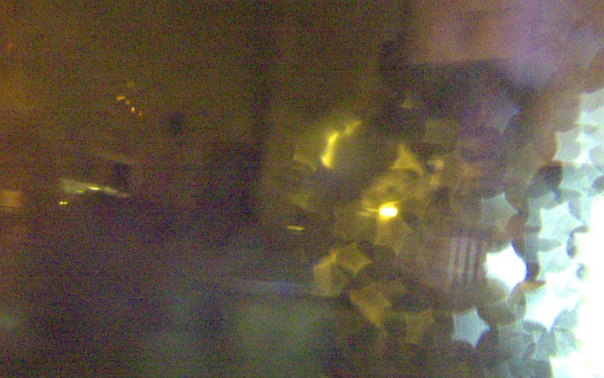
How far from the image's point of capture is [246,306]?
4.51 metres

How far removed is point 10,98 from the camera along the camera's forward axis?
10.9 m

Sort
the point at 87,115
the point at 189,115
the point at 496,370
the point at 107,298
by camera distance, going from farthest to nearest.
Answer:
the point at 189,115 → the point at 87,115 → the point at 496,370 → the point at 107,298

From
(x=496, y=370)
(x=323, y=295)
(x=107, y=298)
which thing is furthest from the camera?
(x=496, y=370)

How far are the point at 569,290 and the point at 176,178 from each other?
8.56 metres

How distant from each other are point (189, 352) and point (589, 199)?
737 cm

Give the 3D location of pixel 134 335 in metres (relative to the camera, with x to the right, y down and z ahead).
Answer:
(-0.86, 0.73, 3.19)

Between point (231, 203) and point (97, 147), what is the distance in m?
3.30

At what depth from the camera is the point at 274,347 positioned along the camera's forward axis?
15.5 ft

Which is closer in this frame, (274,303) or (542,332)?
(274,303)

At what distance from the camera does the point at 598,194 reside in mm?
9336

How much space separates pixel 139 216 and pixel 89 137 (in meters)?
3.84

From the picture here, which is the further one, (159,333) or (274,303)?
(274,303)

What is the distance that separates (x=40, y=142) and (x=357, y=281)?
23.4 feet

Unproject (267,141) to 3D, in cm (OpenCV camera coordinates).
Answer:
(-82, -110, 1565)

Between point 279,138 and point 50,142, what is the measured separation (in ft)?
19.2

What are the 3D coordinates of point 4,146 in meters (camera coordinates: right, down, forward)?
(-4.85, -0.62, 10.78)

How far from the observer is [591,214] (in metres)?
9.32

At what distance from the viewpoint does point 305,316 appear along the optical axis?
16.4ft

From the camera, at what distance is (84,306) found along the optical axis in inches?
123

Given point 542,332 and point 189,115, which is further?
point 189,115

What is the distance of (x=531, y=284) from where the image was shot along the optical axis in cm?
965

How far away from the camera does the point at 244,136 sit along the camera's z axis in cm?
1559
